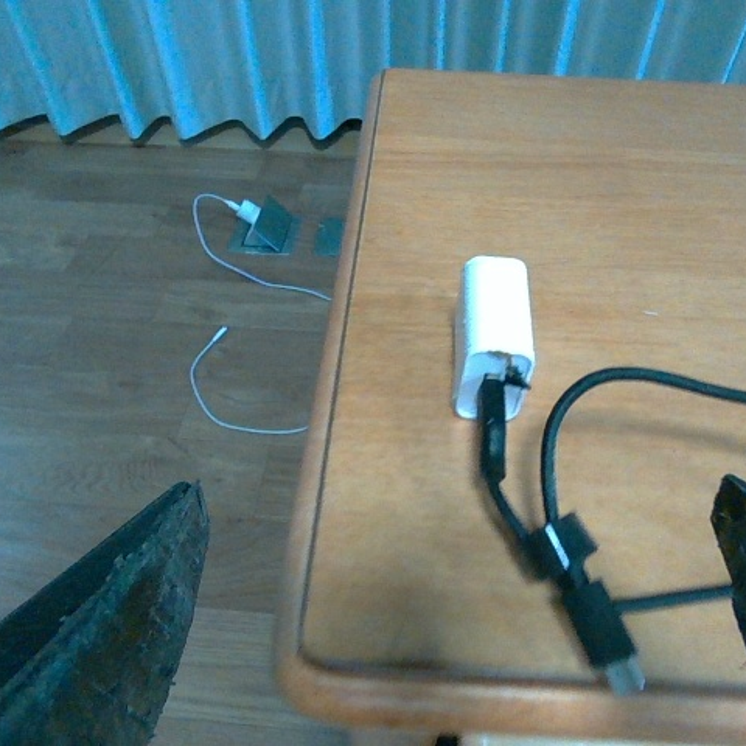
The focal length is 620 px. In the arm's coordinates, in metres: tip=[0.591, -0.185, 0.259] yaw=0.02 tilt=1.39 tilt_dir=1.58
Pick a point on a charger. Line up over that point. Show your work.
Charger: pixel (495, 333)
Going straight down, the gripper lands at: (403, 742)
Error right in the picture ≈ 0.028 m
Error up in the picture ≈ 0.105 m
Picture right, in the arm's axes = (cos(yaw), sin(yaw)) = (cos(0.02), sin(0.02)) = (1.000, 0.020)
Picture up, in the arm's axes = (-sin(yaw), cos(yaw)) = (-0.020, 1.000)
Move = error right * picture right + error up * picture up = 0.028 * (1.000, 0.020) + 0.105 * (-0.020, 1.000) = (0.026, 0.106) m
Target = tip + move = (0.591, -0.185) + (0.026, 0.106) = (0.617, -0.079) m
Distance to move = sqrt(0.026^2 + 0.106^2) = 0.109 m
Lined up before the move (within 0.02 m)? 0.109 >= 0.02, so no
